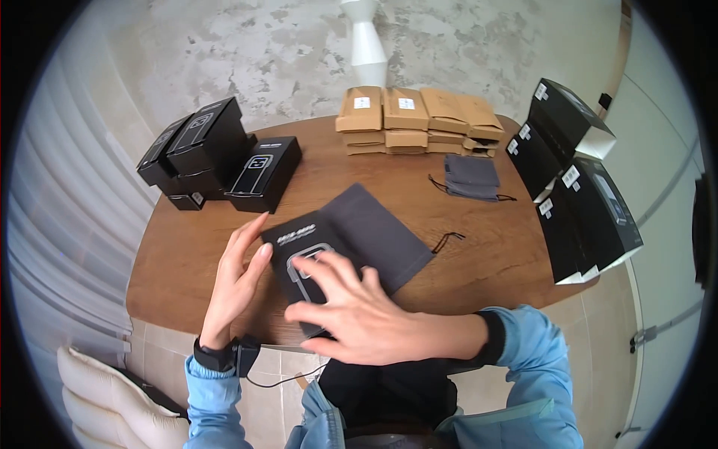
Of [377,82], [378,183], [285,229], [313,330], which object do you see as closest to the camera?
[313,330]

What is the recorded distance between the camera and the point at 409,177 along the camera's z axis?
45.8cm

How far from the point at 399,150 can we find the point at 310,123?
296 millimetres

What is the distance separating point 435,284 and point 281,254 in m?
0.233

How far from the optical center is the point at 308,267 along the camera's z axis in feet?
0.767

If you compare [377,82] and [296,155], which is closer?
[296,155]

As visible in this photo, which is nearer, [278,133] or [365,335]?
[365,335]

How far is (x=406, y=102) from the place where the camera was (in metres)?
0.428

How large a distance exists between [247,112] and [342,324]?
1675mm

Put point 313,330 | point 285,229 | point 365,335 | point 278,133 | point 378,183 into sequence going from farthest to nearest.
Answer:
point 278,133, point 378,183, point 285,229, point 313,330, point 365,335

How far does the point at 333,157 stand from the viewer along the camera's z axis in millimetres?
513

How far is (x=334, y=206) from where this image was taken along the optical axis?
426mm

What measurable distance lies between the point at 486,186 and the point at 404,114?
22.5 cm

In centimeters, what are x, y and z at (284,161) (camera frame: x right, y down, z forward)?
(-15.8, -14.5, 44.2)

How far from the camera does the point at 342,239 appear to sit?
32.8 centimetres

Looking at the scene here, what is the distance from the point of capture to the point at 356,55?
89.1 cm

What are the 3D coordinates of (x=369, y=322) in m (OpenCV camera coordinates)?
(0.008, 0.084, 0.199)

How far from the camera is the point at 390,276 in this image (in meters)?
0.342

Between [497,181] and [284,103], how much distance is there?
143.7cm

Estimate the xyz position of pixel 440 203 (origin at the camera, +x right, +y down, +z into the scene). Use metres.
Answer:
(0.151, -0.053, 0.416)

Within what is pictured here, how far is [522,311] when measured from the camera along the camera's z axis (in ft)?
0.726

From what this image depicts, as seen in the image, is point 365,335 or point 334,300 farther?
point 334,300

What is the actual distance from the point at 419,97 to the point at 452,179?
7.84 inches
